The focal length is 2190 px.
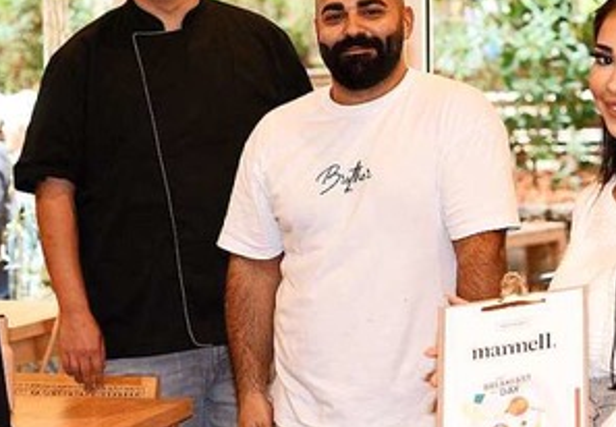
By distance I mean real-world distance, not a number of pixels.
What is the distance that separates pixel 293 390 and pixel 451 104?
0.62 metres

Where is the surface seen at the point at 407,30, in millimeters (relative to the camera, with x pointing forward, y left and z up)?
(4215, -192, 353)

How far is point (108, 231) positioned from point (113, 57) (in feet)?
1.34

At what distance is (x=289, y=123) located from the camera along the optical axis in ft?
13.8

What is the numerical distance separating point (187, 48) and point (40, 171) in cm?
45

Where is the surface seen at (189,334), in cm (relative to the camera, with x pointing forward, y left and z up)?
(510, 28, -28)

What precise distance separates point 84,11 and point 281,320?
2.98m

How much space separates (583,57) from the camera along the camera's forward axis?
21.8ft

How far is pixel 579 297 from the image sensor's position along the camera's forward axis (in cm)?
279

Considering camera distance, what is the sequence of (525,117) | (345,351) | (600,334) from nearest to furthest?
(600,334) → (345,351) → (525,117)

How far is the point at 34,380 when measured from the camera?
528 centimetres

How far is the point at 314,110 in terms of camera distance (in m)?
4.17

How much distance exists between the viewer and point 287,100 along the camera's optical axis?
5145 mm

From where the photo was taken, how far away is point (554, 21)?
668 centimetres

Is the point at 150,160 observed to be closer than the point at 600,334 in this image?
No

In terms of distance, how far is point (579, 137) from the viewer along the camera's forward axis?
6.71 metres

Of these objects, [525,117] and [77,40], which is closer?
[77,40]

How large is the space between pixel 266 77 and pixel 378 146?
110cm

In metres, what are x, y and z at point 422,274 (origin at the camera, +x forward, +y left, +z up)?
(4.04, -0.21, -0.11)

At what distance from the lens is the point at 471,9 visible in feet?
22.1

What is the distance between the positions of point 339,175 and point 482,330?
1.26 metres

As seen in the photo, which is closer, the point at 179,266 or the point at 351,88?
the point at 351,88

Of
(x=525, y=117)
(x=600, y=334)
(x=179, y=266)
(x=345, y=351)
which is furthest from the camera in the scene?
(x=525, y=117)
